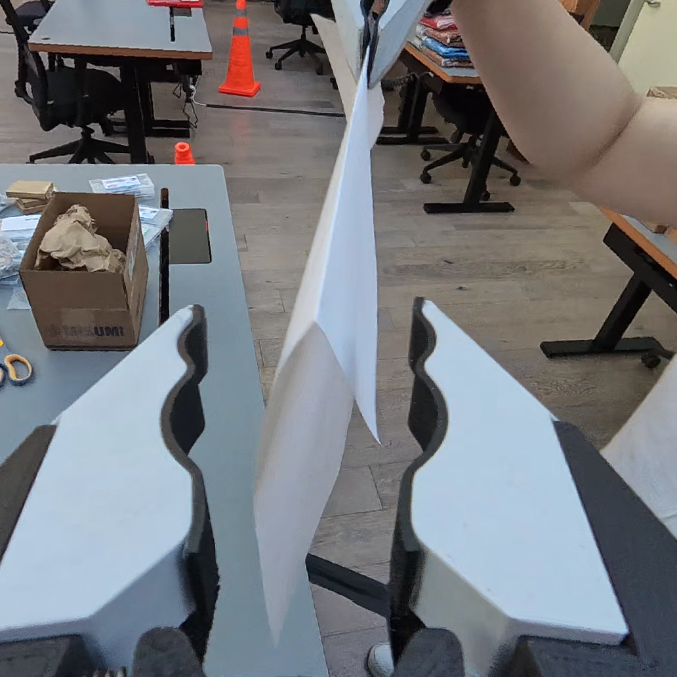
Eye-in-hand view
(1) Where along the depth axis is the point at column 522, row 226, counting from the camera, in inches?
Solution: about 126.2 in
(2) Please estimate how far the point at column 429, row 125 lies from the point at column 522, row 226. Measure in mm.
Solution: about 1513 mm
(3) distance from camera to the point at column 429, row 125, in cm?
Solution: about 426.7 cm
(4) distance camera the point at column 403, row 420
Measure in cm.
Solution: about 193.2 cm
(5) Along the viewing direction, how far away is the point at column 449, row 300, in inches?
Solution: about 100.2 in
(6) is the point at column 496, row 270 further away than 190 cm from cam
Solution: yes
